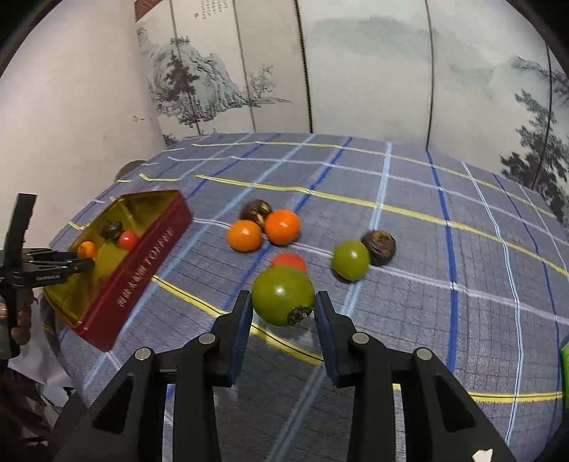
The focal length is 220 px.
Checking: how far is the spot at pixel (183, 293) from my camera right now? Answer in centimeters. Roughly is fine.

21 cm.

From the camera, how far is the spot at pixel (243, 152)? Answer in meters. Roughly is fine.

0.50 m.

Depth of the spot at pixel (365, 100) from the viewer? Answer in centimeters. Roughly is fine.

67 cm.

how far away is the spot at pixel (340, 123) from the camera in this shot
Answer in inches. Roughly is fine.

31 in.

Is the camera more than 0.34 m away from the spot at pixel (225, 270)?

No.

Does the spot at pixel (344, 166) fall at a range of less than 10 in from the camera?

No.

